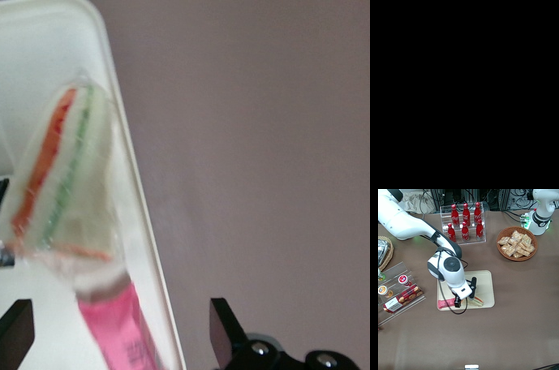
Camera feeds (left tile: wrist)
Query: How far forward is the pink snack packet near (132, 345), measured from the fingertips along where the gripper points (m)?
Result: Roughly 0.093 metres.
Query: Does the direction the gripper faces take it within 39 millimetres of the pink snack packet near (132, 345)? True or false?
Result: False.
